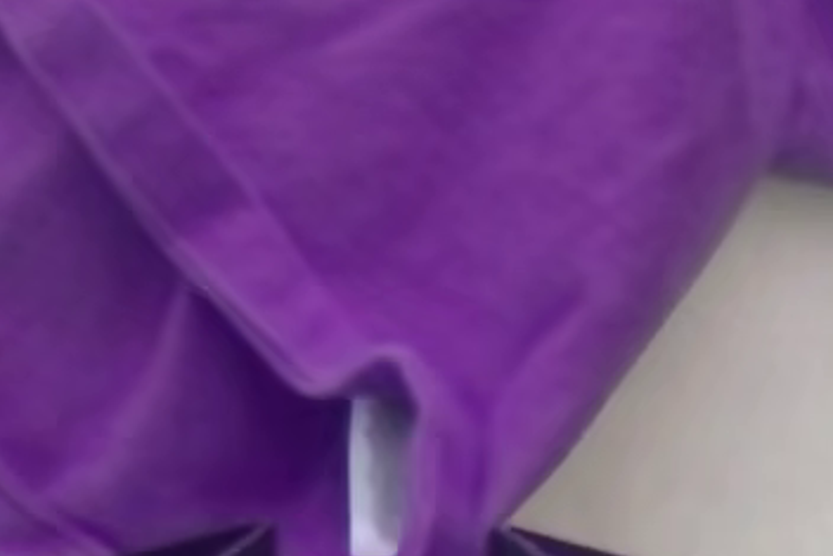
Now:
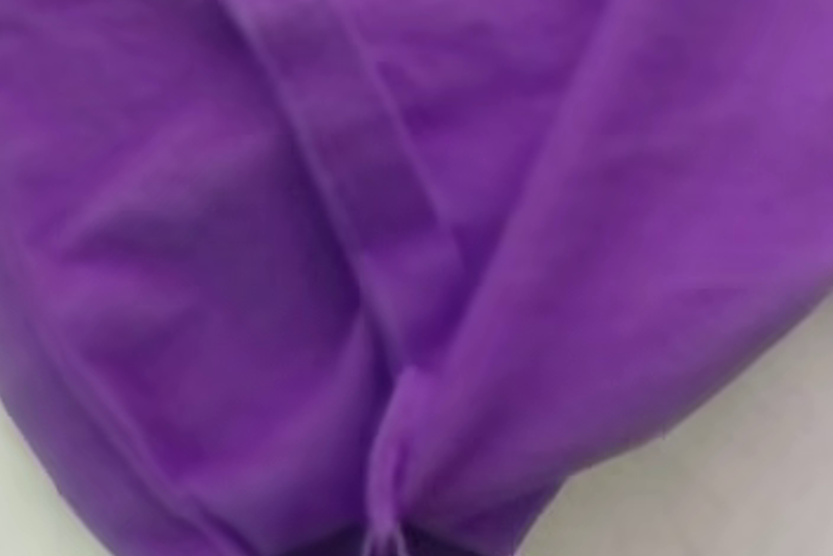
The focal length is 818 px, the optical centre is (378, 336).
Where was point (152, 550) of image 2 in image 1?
[17, 554]
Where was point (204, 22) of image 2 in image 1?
out of view
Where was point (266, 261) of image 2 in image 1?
[78, 263]
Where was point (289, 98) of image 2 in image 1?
[67, 102]
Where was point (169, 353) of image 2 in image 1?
out of view
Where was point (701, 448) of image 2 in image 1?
hidden
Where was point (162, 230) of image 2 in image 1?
out of view
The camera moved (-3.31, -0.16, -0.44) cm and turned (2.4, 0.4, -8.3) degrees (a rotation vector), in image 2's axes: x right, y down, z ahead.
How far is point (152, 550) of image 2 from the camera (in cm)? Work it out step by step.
In image 1: (17, 554)
Lens distortion: too large to triangulate
Depth by eye ≈ 13.6 cm
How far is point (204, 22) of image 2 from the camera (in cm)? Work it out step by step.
In image 1: out of view, so can't triangulate
Depth by eye ≈ 14.2 cm
